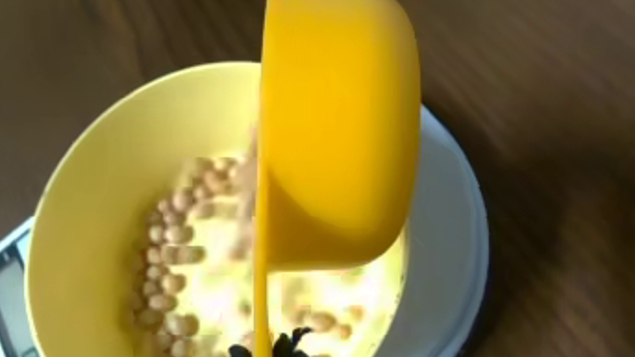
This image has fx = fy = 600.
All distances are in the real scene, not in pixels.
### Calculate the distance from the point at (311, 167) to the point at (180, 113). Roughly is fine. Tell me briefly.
Roughly 0.12 metres in a straight line.

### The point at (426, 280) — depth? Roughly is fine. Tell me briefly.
I'd say 0.20 metres.

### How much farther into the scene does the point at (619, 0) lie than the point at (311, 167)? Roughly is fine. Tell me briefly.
About 0.17 metres.

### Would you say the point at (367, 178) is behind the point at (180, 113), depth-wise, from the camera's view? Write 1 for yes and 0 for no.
0

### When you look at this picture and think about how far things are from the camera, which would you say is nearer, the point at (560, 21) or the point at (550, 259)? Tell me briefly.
Looks like the point at (550, 259).

